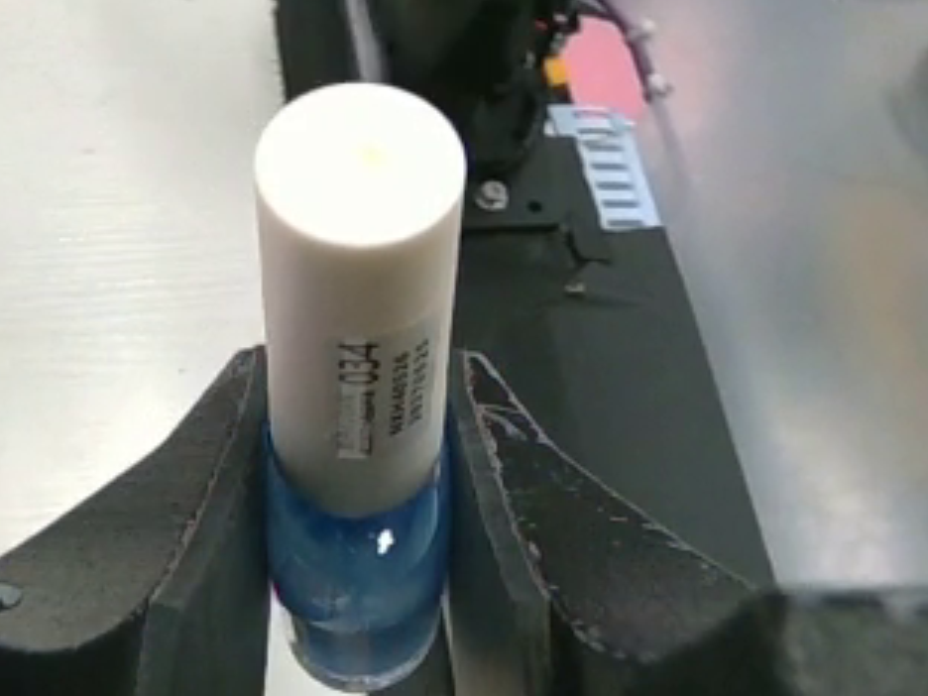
For a two-finger grasp, how wide is the white cylindrical cap at pixel column 358, row 165? -> The white cylindrical cap at pixel column 358, row 165: about 1.4 cm.
